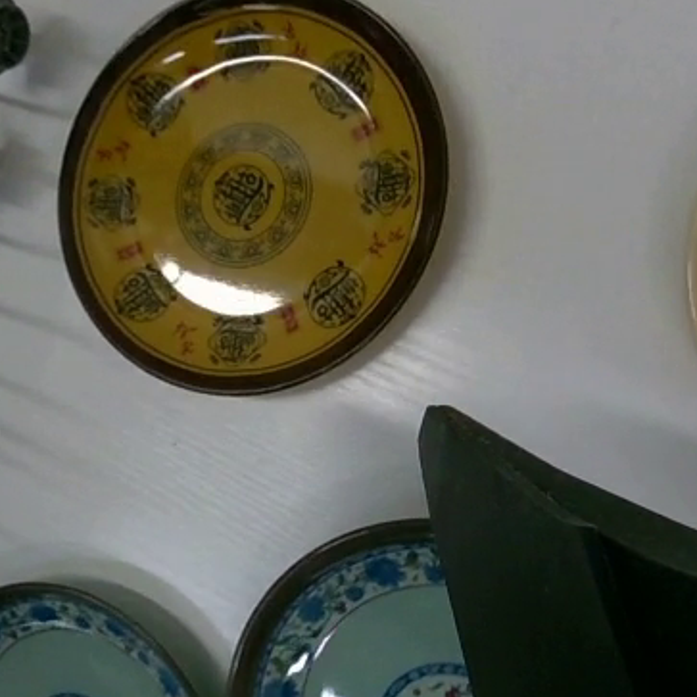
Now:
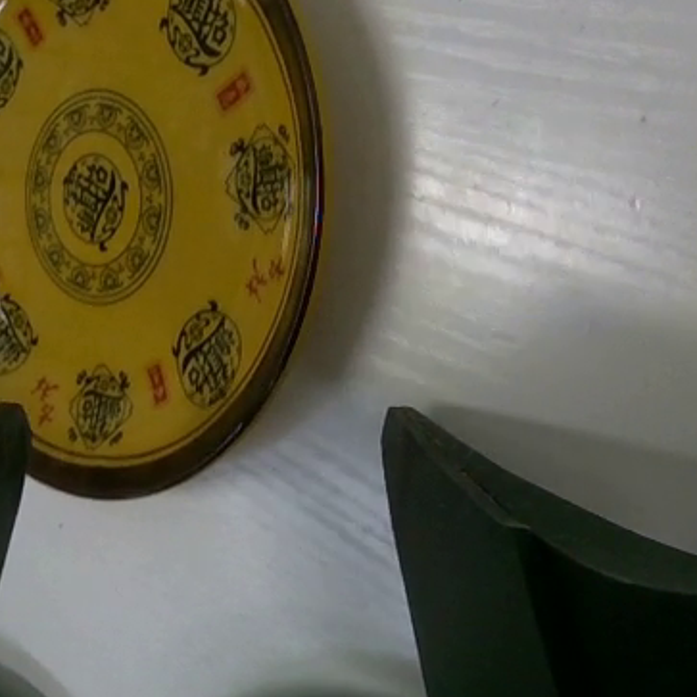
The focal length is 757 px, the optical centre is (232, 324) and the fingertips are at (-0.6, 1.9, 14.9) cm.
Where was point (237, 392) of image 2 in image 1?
[364, 315]
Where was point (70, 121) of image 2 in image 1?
[225, 143]
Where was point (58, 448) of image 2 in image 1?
[203, 368]
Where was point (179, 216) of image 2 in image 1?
[316, 206]
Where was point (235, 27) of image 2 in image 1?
[371, 92]
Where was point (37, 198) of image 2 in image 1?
[188, 194]
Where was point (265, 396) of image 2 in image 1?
[390, 315]
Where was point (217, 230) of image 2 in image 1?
[346, 215]
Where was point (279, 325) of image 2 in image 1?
[400, 268]
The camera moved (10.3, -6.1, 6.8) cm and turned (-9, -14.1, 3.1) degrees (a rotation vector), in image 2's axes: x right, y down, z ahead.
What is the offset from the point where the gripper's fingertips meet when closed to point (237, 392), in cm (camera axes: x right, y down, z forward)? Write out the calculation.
Same point in image 1: (364, 315)
Lens distortion: small
Corrected for the turn = (364, 315) rotated by (9, 14.1, -3.1) degrees = (569, 176)
Shift in x = 569 - 237 = 332 px
Pixels from centre = 569 - 232 = 337 px
Depth = (focal length * move right - pixels from centre * move ahead) / shift = (757 * 10.3 - 337 * 6.8) / 332 = (7797.1 - 2291.6) / 332 = 5505.5 / 332 = 16.6 cm
Right of the camera = (x - centre x) * depth / focal length = (237 - 232) * 16.6 / 757 = 0.1 cm
Down from the camera = (y - centre y) * depth / focal length = (392 - 324) * 16.6 / 757 = 1.5 cm
Offset = (right, down, depth) - fingertips = (0.1, 1.5, 16.6) - (-0.6, 1.9, 14.9) = (0.7, -0.4, 1.7) cm
Would closing now pinch that exact spot? maybe
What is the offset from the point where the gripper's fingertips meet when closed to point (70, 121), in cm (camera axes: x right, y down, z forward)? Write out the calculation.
Same point in image 1: (225, 143)
Lens distortion: small
Corrected for the turn = (225, 143) rotated by (9, 14.1, -3.1) degrees = (406, -1)
Shift in x = 406 - 70 = 336 px
Pixels from centre = 406 - 232 = 174 px
Depth = (focal length * move right - pixels from centre * move ahead) / shift = (757 * 10.3 - 174 * 6.8) / 336 = (7797.1 - 1183.2) / 336 = 6613.9 / 336 = 19.7 cm
Right of the camera = (x - centre x) * depth / focal length = (70 - 232) * 19.7 / 757 = -4.2 cm
Down from the camera = (y - centre y) * depth / focal length = (121 - 324) * 19.7 / 757 = -5.3 cm
Offset = (right, down, depth) - fingertips = (-4.2, -5.3, 19.7) - (-0.6, 1.9, 14.9) = (-3.6, -7.2, 4.8) cm
Would closing now pinch that exact spot? no
